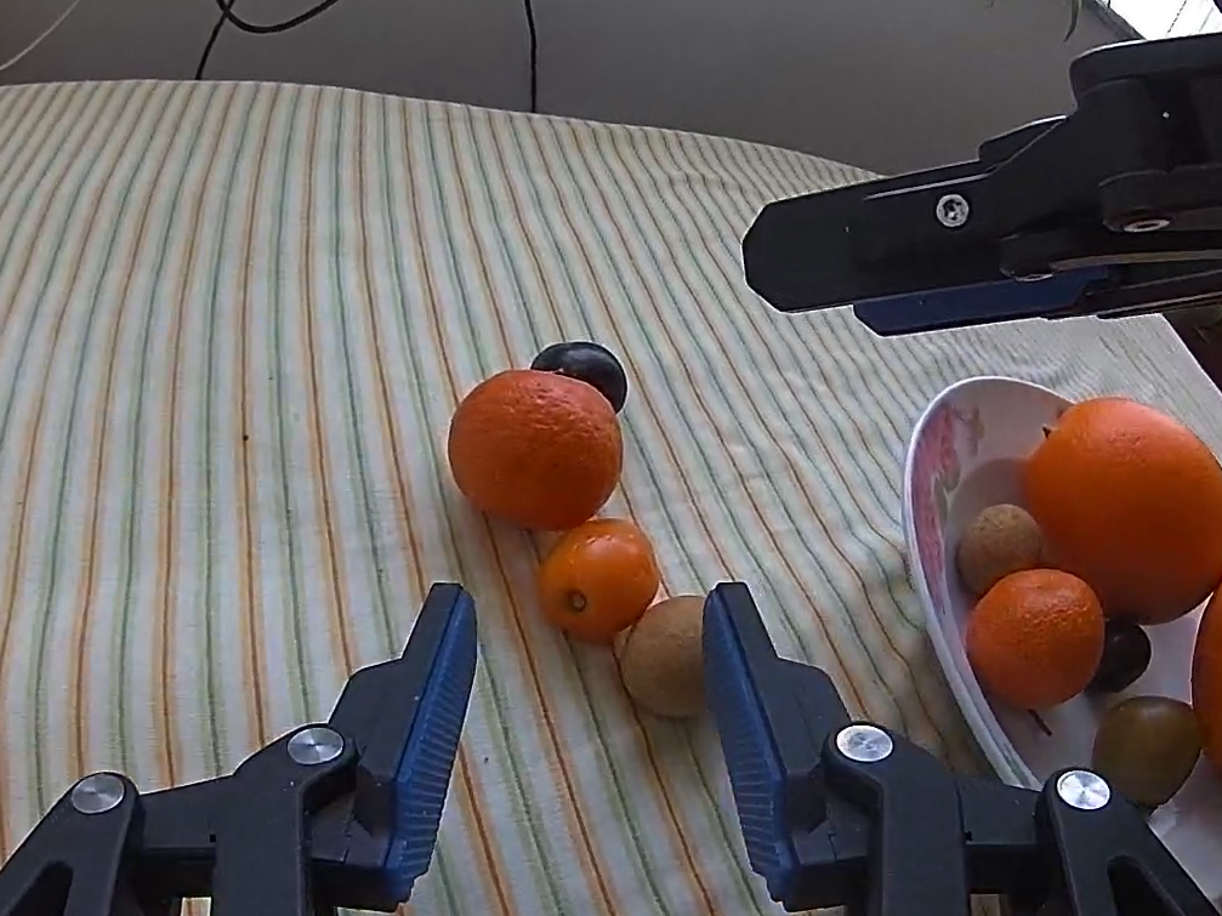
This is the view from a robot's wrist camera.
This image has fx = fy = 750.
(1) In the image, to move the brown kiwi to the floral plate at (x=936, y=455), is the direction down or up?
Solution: up
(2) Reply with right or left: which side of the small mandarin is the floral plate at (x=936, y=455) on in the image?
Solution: right
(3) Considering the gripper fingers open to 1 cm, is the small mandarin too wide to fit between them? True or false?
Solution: true
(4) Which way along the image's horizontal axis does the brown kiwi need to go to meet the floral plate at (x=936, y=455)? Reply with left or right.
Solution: right
